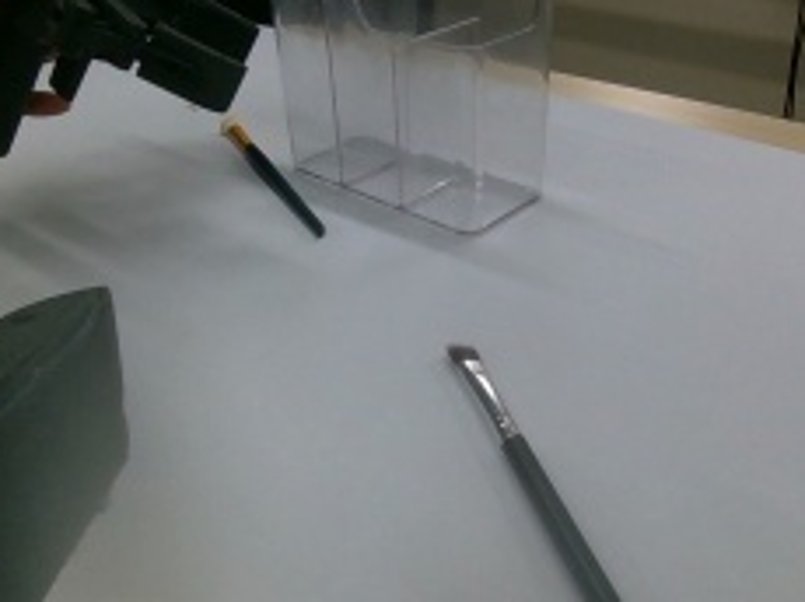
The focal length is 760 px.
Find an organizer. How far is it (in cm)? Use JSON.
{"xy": [414, 40], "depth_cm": 30.7}
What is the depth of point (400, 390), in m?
0.251
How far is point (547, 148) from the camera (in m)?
0.415
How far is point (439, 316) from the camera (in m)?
0.286
